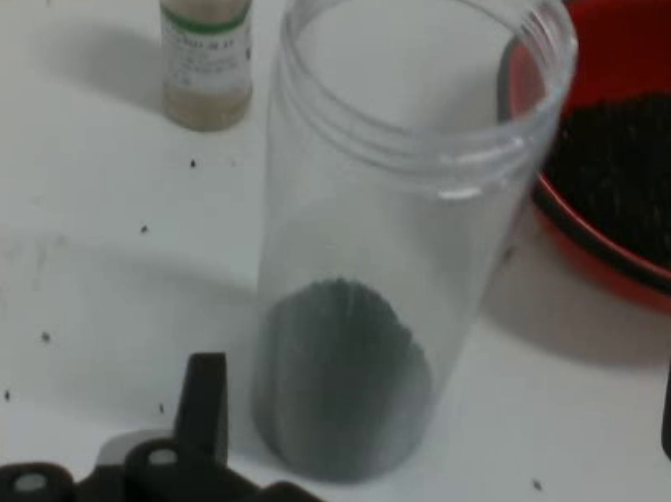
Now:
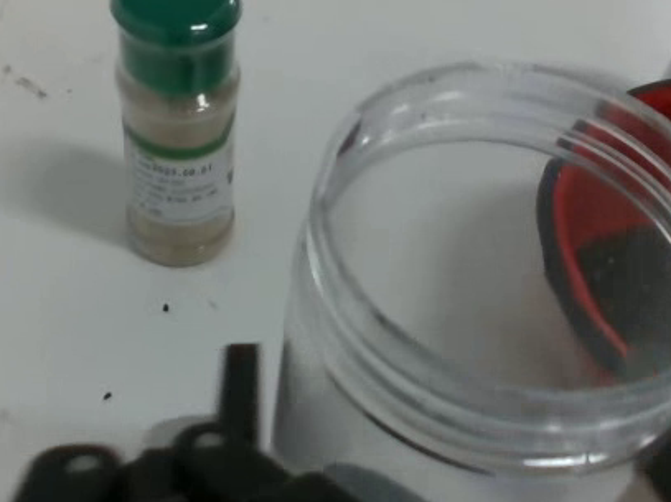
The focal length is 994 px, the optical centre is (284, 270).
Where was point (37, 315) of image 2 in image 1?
[87, 164]
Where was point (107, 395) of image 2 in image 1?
[144, 229]
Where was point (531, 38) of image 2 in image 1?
out of view
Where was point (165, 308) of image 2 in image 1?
[192, 164]
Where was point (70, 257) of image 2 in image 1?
[114, 120]
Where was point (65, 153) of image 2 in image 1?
[111, 36]
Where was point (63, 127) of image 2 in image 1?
[110, 14]
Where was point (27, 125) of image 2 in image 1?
[80, 11]
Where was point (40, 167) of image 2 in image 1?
[90, 46]
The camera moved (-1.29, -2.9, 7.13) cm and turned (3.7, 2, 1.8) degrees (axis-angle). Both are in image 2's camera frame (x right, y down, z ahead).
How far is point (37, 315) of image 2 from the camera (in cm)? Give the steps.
Match in image 1: (87, 164)
Lens distortion: small
Corrected for the turn = (87, 164) rotated by (-3.7, -2, -1.8) degrees = (49, 235)
Shift in y = 235 − 315 = -80 px
Pixels from centre = 235 − 270 = -35 px
Depth = (focal length × move down − pixels from centre × move ahead) / shift = (994 × (-2.9) − (-35) × 7.13) / (-80) = (-2882.6 − (-249.55)) / (-80) = -2633.05 / (-80) = 32.9 cm
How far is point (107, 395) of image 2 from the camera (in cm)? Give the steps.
Match in image 1: (144, 229)
Lens distortion: small
Corrected for the turn = (144, 229) rotated by (-3.7, -2, -1.8) degrees = (108, 298)
Shift in y = 298 − 395 = -97 px
Pixels from centre = 298 − 270 = 28 px
Depth = (focal length × move down − pixels from centre × move ahead) / shift = (994 × (-2.9) − 28 × 7.13) / (-97) = (-2882.6 − 199.64) / (-97) = -3082.24 / (-97) = 31.8 cm
